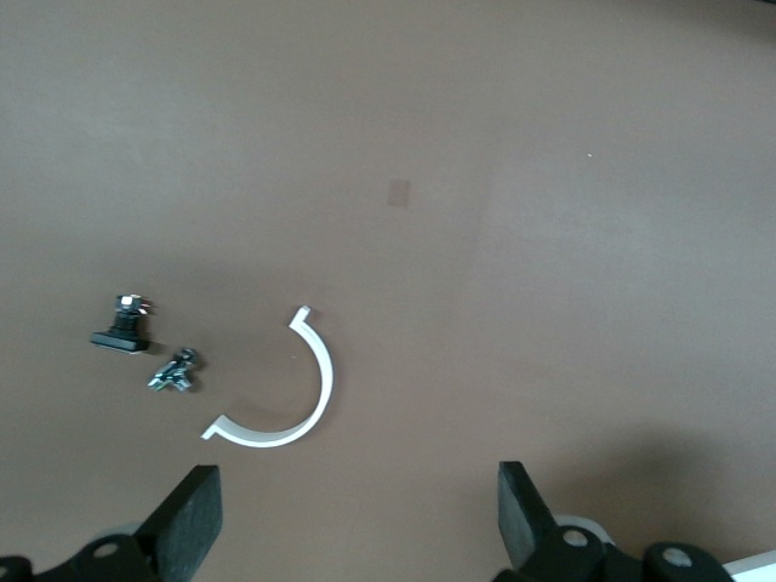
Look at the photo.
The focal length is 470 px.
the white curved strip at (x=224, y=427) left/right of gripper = left
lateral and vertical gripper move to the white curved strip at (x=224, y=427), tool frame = 0.19 m to the left; 0.13 m down
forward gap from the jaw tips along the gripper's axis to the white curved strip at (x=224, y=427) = 0.38 m
